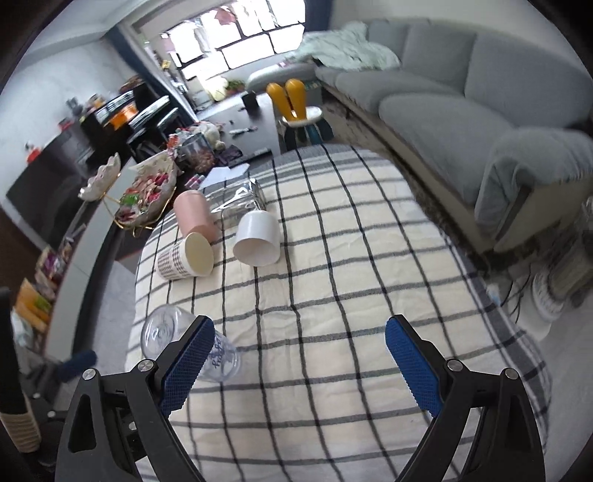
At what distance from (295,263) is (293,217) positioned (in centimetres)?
9.4

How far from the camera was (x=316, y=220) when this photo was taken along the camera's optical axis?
37.1 cm

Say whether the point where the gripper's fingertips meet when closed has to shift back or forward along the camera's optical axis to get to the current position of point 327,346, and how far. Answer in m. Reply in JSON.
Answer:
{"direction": "forward", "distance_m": 0.127}

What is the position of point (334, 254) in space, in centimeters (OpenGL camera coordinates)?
(5.0, 0.0, -32.6)

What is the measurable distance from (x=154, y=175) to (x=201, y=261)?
24.61 inches

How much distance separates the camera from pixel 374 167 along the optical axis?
1.348 ft

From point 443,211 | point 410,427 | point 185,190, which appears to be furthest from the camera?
point 443,211

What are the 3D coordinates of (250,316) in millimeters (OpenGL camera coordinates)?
(-68, -85, -303)

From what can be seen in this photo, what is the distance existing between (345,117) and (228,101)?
2.779 metres

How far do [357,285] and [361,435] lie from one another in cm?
19.0

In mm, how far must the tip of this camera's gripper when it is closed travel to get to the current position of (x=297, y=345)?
155

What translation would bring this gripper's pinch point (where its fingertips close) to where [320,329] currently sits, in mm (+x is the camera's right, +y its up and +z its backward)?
(24, -56, -142)

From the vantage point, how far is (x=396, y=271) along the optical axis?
0.938ft

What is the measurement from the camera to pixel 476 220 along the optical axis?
19.14 inches

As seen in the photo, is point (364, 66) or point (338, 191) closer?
point (338, 191)

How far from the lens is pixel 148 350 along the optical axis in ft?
0.551

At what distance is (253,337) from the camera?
28.4 cm

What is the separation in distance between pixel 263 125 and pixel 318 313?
934 millimetres

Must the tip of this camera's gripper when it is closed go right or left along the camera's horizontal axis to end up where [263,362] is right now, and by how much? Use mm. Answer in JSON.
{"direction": "left", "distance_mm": 47}

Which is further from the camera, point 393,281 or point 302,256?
point 302,256

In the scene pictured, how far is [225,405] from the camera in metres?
0.236

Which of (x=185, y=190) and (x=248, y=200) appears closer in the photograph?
(x=248, y=200)

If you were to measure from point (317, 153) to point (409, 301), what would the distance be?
37.5cm

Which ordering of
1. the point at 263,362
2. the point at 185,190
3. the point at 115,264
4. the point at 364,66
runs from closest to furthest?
the point at 263,362 → the point at 185,190 → the point at 364,66 → the point at 115,264

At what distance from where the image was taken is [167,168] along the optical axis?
2.257 feet

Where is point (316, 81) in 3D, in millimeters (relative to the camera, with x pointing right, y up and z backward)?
(162, 1741, -1802)

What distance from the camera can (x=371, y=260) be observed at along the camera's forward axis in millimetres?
306
